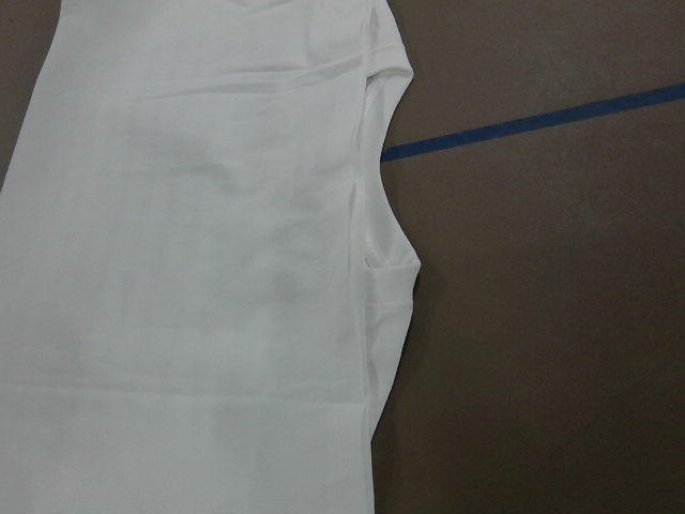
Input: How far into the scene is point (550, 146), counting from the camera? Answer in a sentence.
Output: Relative to the camera, point (550, 146) sits at a depth of 0.290 m.
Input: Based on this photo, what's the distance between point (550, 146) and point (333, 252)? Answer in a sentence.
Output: A string stretched from point (550, 146) to point (333, 252) would measure 0.143 m.
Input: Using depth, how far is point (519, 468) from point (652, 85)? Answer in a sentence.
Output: The distance from point (519, 468) to point (652, 85) is 0.227 m.
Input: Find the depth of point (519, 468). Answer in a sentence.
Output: Along the camera's viewing axis, point (519, 468) is 0.234 m out.
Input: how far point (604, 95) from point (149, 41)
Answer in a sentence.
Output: The Euclidean distance from point (604, 95) to point (149, 41) measures 0.379 m.
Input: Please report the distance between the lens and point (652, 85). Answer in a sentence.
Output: The camera is separated from point (652, 85) by 0.286 m.
